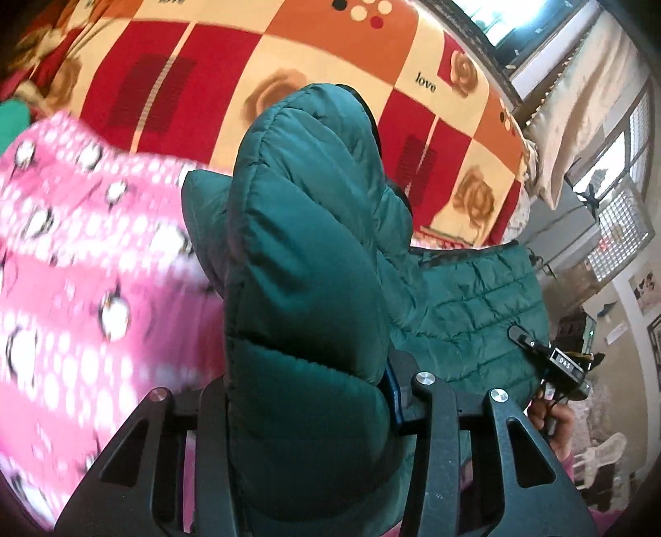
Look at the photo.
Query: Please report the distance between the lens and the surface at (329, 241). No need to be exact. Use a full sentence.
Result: The distance between the lens and the surface at (329, 241) is 8 cm.
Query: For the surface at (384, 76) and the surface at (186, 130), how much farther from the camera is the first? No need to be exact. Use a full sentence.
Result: From the viewpoint, the surface at (384, 76) is farther than the surface at (186, 130) by approximately 6 cm.
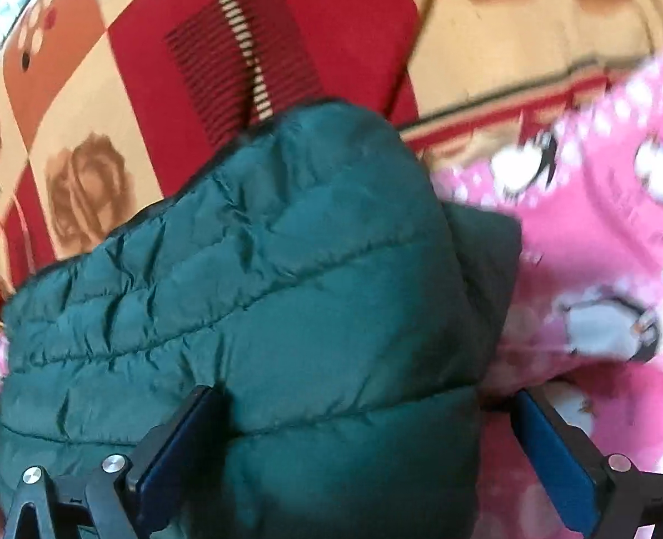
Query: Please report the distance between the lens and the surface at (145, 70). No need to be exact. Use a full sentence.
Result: The distance between the lens and the surface at (145, 70) is 25 cm.
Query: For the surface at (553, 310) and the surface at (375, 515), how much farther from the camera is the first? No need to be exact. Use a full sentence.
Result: From the viewpoint, the surface at (553, 310) is farther than the surface at (375, 515) by approximately 7 cm.
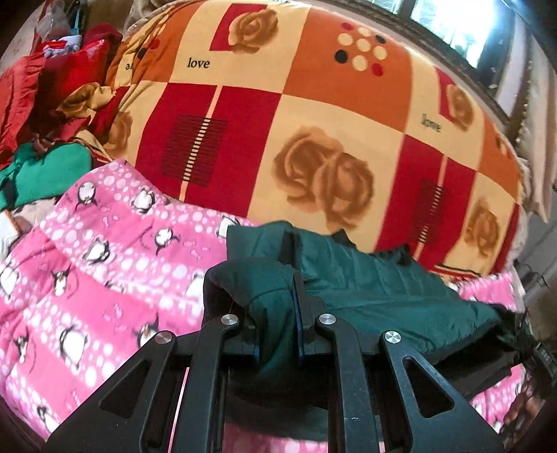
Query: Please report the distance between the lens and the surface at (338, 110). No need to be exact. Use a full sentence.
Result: The distance between the lens and the surface at (338, 110) is 35 cm.
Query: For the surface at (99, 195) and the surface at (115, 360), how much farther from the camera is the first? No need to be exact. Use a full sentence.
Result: From the viewpoint, the surface at (99, 195) is farther than the surface at (115, 360) by approximately 12 cm.
